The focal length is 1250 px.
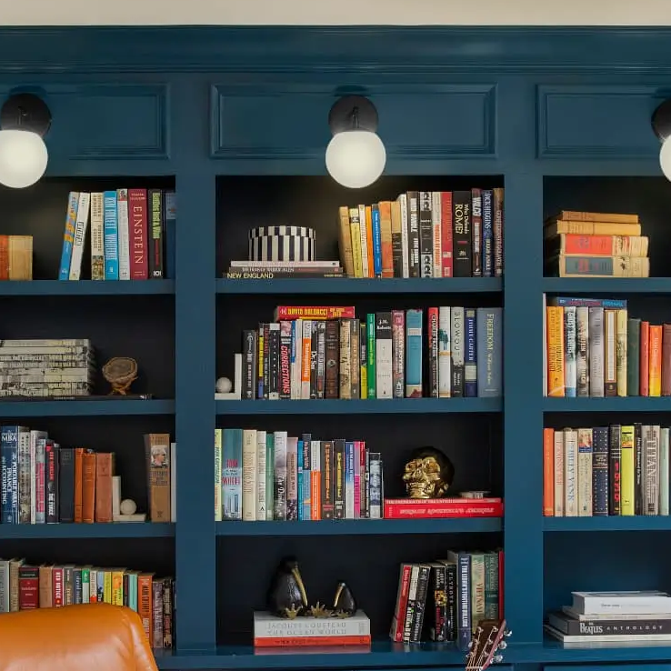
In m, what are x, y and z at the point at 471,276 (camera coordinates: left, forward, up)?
(-0.40, 3.70, 0.17)

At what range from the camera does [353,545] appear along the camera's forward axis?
13.0 feet

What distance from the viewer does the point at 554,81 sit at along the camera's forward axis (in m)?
3.71

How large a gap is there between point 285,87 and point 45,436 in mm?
1266

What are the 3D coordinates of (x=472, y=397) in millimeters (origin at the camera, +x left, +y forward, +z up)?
(-404, 3708, -184)

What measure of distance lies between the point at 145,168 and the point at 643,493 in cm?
175

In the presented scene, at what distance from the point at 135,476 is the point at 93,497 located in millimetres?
288

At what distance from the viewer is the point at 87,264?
3.72 metres

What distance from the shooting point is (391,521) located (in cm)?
364

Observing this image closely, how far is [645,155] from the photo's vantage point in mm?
3724

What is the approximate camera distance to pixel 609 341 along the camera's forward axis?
12.2 feet

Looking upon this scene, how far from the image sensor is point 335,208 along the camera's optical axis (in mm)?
4026

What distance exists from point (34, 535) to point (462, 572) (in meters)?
1.24

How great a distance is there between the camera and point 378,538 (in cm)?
396

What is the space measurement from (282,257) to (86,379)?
684 mm

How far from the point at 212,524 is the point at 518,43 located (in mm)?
1661

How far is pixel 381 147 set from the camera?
3393mm

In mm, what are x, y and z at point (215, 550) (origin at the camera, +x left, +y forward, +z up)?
(350, 3640, -624)
